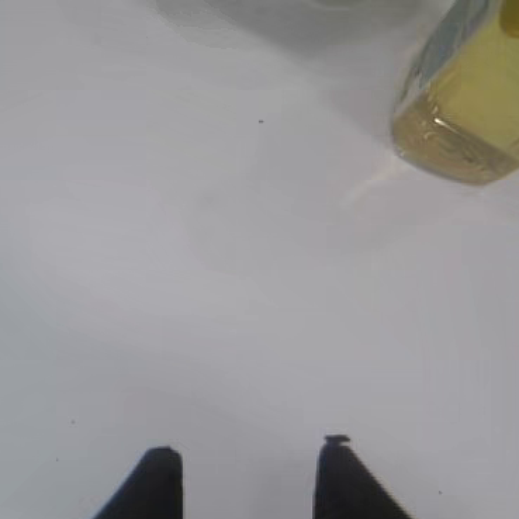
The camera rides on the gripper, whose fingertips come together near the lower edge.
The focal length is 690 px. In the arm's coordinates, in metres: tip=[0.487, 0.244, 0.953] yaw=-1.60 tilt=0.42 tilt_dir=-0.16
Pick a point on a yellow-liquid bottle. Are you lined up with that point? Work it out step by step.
Yellow-liquid bottle: at (515, 76)
Going straight down, the gripper lands at: (218, 405)
Offset right in the picture ≈ 0.094 m
Offset up in the picture ≈ 0.115 m
Picture right, in the arm's axes = (cos(yaw), sin(yaw)) = (cos(-1.60), sin(-1.60)) = (-0.029, -1.000)
Picture up, in the arm's axes = (-sin(yaw), cos(yaw)) = (1.000, -0.029)
Move = offset right × picture right + offset up × picture up = 0.094 × (-0.029, -1.000) + 0.115 × (1.000, -0.029) = (0.112, -0.097) m
Goal = tip + move = (0.487, 0.244) + (0.112, -0.097) = (0.599, 0.147) m
Length of the move = √(0.112² + (-0.097)²) = 0.148 m
Lined up (within 0.02 m)? 0.148 ≥ 0.02, so no
